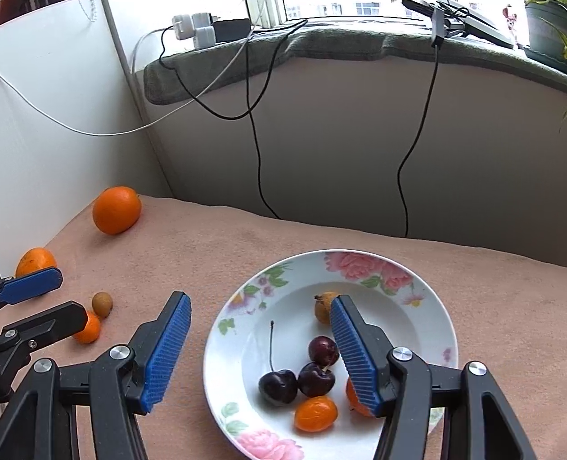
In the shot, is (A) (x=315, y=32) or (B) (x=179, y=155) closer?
(A) (x=315, y=32)

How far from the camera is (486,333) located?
178 mm

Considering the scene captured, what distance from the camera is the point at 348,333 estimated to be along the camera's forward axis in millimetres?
95

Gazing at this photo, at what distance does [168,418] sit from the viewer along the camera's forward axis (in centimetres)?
16.5

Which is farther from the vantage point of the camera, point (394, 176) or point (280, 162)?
point (280, 162)

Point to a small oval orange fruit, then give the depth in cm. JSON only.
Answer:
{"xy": [315, 414], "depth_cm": 14.4}

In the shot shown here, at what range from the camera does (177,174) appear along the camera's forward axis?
55.5cm

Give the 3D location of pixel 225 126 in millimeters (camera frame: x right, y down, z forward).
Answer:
(-92, -170, 422)

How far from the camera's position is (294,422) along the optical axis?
148mm

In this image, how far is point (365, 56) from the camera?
11.05 inches

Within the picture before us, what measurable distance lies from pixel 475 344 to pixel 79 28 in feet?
2.26

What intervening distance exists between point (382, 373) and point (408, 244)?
223mm

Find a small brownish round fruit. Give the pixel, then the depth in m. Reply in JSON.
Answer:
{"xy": [102, 303], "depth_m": 0.239}

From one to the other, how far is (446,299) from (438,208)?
203 mm

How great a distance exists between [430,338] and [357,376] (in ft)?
0.41

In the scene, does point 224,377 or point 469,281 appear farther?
point 469,281

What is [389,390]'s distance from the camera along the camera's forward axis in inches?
2.59

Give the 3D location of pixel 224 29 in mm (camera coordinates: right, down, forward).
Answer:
(-89, -334, 365)

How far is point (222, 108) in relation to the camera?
401 millimetres

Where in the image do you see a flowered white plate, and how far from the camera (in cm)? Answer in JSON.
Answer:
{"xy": [427, 303], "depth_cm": 18.4}
